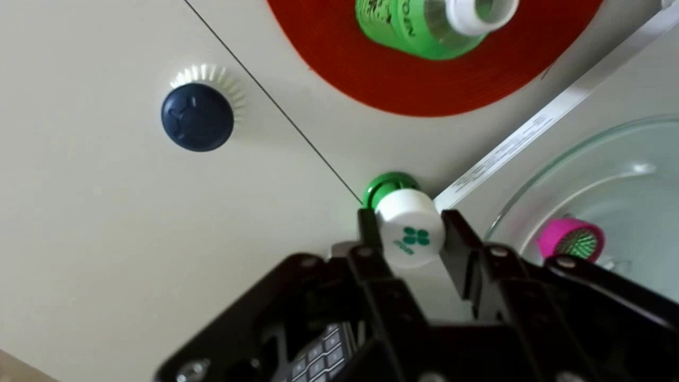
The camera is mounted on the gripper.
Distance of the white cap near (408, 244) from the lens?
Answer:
Its depth is about 0.163 m.
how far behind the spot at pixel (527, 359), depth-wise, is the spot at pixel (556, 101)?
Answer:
Depth difference is 0.331 m.
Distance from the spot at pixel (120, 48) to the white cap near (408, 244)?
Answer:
0.340 m or so.
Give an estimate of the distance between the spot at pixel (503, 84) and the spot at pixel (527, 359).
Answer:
About 0.402 m, straight-line.
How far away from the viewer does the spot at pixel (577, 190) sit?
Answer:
That's 0.420 m.
